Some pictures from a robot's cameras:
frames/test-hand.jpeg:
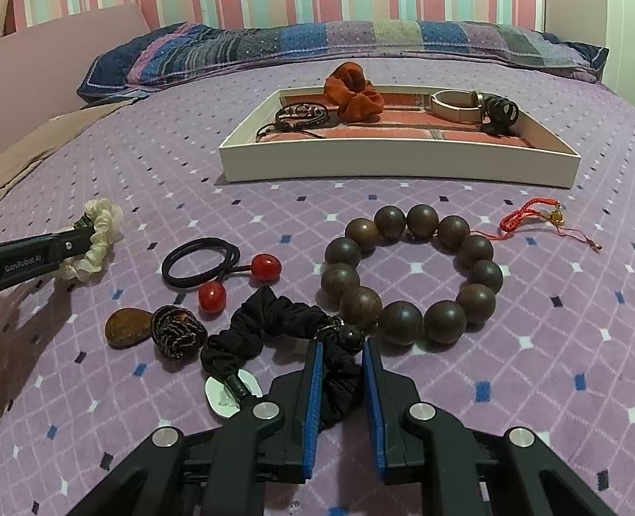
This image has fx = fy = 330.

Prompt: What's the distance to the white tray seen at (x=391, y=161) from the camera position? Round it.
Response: 10in

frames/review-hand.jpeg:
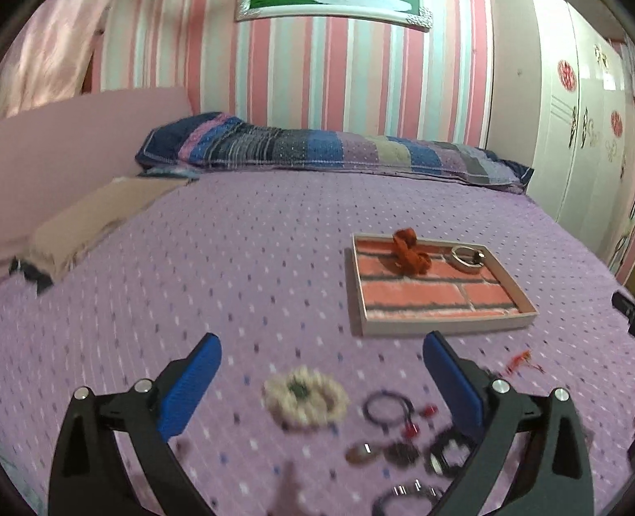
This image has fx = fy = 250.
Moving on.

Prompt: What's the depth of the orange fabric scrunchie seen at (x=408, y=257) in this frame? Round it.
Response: 17in

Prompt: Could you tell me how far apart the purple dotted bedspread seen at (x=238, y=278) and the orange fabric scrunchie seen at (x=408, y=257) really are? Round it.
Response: 12in

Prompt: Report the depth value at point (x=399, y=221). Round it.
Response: 26in

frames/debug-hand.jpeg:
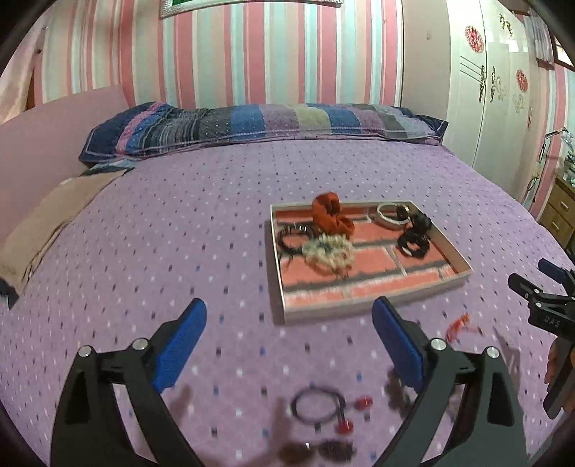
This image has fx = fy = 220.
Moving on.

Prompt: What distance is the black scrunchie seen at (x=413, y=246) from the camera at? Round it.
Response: 15in

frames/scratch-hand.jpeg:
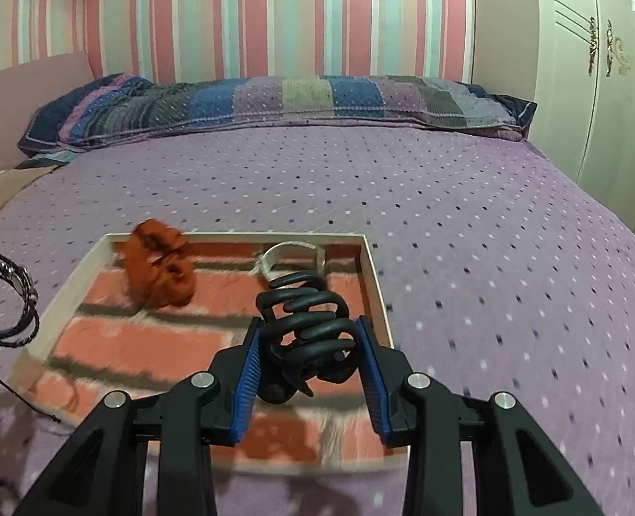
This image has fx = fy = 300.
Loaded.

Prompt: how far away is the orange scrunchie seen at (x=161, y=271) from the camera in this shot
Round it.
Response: 10in

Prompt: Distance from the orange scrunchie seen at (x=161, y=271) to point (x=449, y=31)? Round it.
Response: 67in

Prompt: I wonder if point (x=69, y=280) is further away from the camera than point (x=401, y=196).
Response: no

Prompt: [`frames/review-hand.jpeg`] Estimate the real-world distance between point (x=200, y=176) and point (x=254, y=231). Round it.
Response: 26in

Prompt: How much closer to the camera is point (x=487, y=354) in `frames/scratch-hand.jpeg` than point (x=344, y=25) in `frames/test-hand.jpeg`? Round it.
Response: 27in

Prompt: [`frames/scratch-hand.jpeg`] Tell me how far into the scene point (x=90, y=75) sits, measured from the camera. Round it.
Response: 45in

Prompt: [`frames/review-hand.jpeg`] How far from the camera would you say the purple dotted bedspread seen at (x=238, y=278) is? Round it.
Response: 17in

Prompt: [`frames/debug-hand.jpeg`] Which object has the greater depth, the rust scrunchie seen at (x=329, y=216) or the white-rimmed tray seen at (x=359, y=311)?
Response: the rust scrunchie

